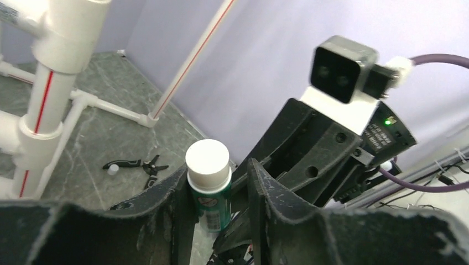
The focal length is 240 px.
For this image, determine the depth of the glue stick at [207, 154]. Answer in a sentence. The glue stick sits about 99 millimetres away.
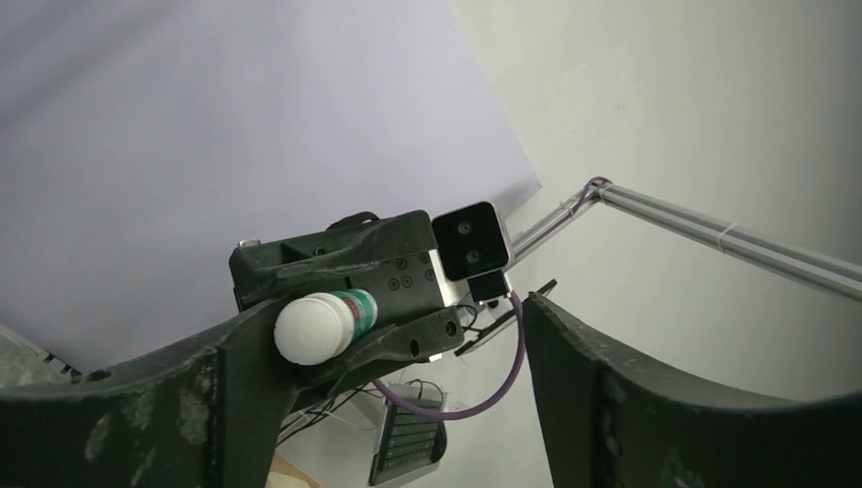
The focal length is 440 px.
For this image, determine the depth of the glue stick. Answer in a sentence. The glue stick sits about 123 millimetres away.
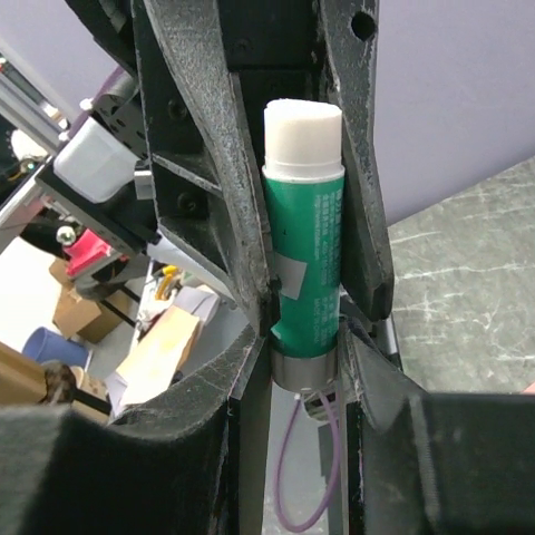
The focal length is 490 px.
For this image, determine the depth of the green white-capped glue stick. Answer in a sentence. The green white-capped glue stick sits about 105 millimetres away.
